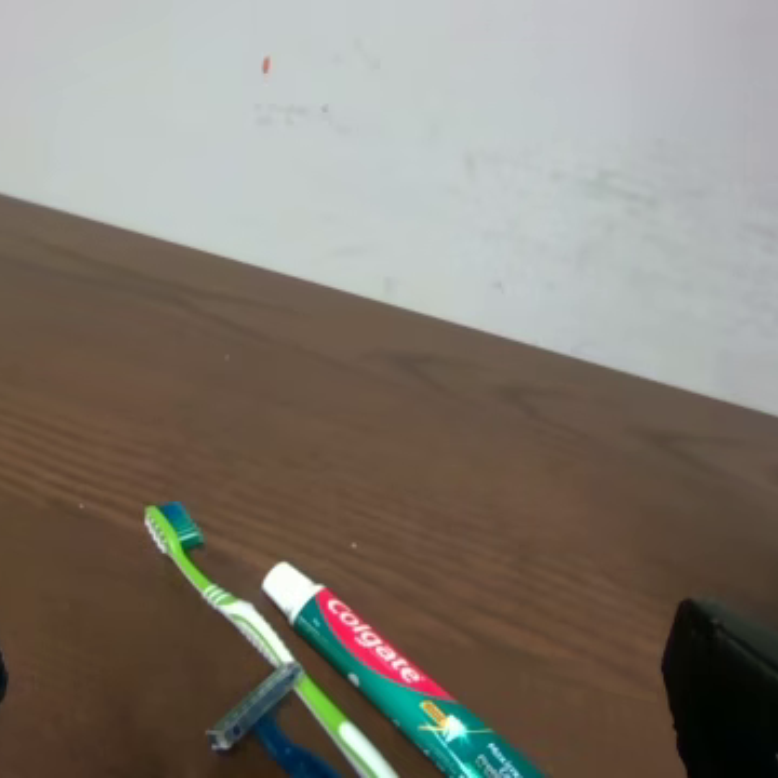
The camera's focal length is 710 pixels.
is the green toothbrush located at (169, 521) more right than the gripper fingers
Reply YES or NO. NO.
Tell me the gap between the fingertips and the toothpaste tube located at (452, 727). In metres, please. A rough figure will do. 0.20 metres.
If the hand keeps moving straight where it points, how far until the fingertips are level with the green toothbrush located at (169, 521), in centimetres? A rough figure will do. 20 centimetres.
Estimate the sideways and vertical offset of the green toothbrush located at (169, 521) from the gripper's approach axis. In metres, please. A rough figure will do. Left by 0.07 metres and down by 0.13 metres.
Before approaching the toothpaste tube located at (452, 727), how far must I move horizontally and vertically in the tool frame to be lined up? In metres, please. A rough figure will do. Right by 0.05 metres and down by 0.16 metres.
